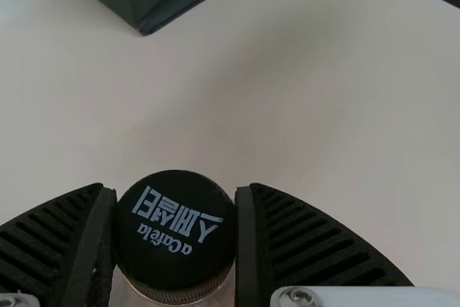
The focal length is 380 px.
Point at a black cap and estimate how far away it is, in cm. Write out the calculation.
Location: (174, 247)
Edges: (174, 171), (174, 303)
Apparent size = 303 − 171 = 132 px
Physical size ≈ 4.1 cm
Depth = focal length × physical size / apparent size = 380 × 4.1 / 132 = 11.8 cm
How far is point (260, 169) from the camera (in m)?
0.33
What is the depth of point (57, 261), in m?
0.09
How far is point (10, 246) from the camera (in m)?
0.09
